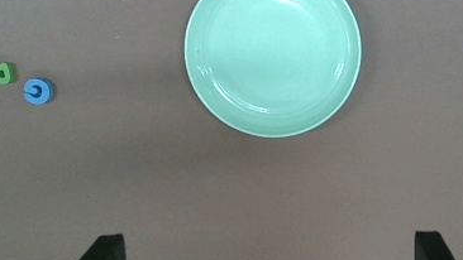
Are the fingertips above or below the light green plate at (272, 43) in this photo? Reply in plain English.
The fingertips appear below the light green plate at (272, 43) in the photo.
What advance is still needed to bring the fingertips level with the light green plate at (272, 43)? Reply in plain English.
41.2 cm from the fingertips.
